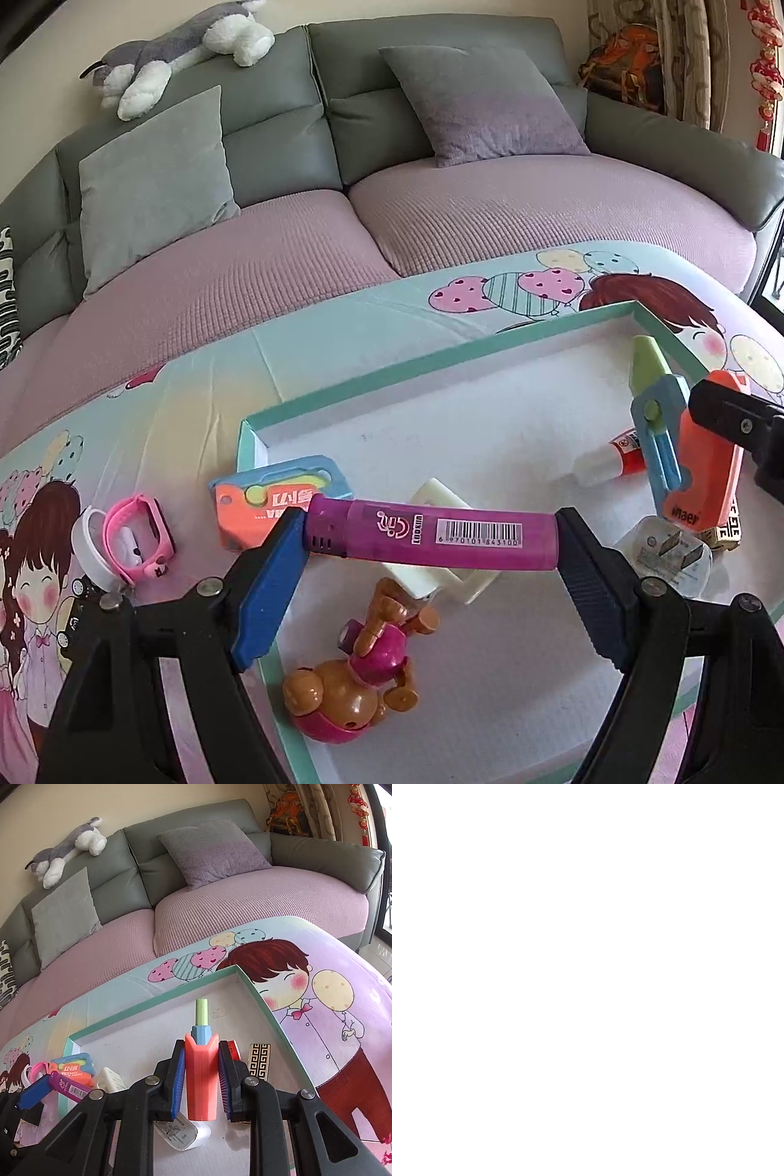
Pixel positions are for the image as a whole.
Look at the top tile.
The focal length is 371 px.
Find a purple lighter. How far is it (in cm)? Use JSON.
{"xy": [433, 533], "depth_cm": 10.5}
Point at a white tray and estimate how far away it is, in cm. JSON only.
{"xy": [429, 368], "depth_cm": 22.5}
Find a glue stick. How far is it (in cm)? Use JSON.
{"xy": [606, 462], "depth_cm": 17.6}
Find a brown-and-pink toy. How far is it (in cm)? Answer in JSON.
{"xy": [357, 681], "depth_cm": 11.3}
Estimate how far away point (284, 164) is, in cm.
65.0
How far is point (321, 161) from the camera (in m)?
0.690
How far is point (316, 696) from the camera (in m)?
0.104
